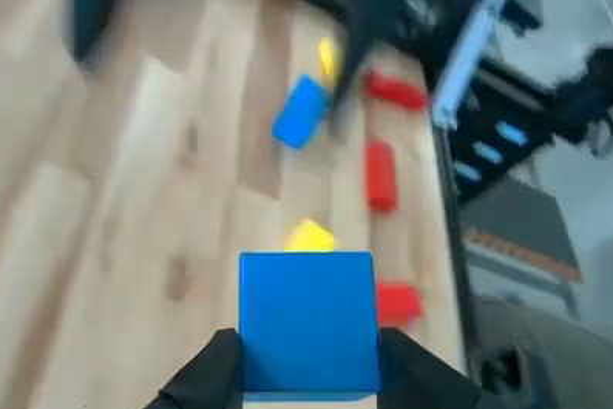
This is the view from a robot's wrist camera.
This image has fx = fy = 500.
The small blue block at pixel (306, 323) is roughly 29 mm across.
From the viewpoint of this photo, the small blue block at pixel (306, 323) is 105 mm away.
